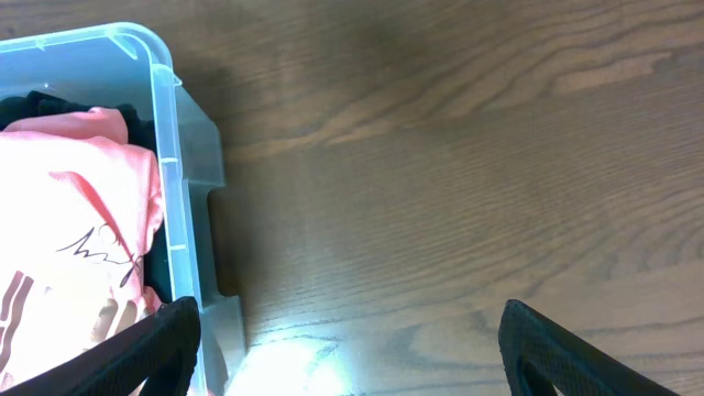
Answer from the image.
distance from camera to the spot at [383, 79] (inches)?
around 13.6 in
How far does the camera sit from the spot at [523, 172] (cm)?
around 33.7 cm
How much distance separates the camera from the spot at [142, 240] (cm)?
around 20.2 cm
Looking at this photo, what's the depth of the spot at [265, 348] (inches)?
around 12.9 in
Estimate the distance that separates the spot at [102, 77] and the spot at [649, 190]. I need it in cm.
around 47.0 cm
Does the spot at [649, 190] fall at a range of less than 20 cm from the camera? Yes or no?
no
